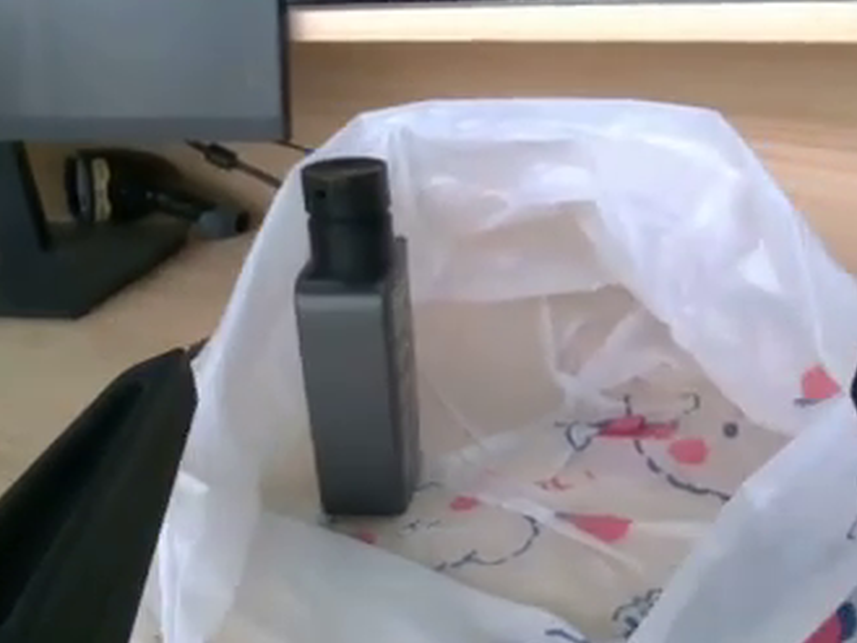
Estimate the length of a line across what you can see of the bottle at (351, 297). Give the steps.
Real size: about 14.0 cm
Edge pixels: (340, 158), (370, 516)
Size in the image = sqrt((370 - 340)^2 + (516 - 158)^2) = 359 px
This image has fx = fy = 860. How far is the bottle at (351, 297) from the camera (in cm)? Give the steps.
Distance from the camera = focal length * real size / size in the image = 860 * 14.0 / 359 = 33.5 cm
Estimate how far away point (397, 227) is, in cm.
40.9
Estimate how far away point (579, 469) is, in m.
0.378
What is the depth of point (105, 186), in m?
0.757
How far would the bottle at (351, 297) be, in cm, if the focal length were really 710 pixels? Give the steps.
Distance from the camera = focal length * real size / size in the image = 710 * 14.0 / 359 = 27.7 cm
